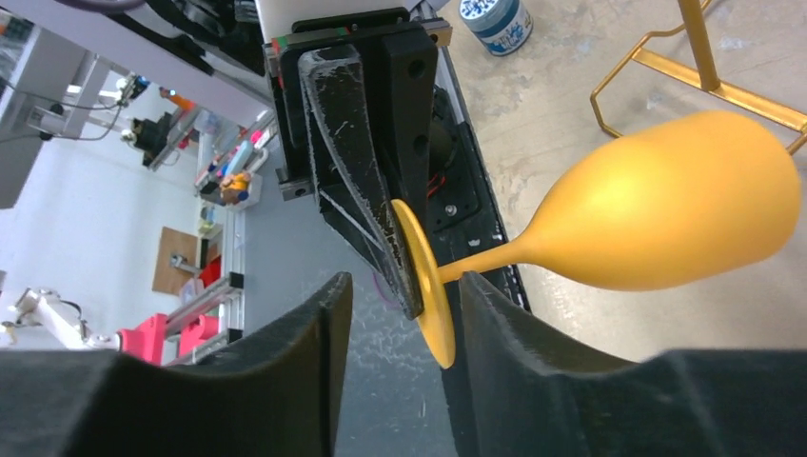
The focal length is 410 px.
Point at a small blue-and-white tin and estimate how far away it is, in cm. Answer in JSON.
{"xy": [495, 21], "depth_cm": 47.2}
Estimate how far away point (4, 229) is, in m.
1.985
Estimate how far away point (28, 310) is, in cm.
85.6
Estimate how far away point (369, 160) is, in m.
0.174
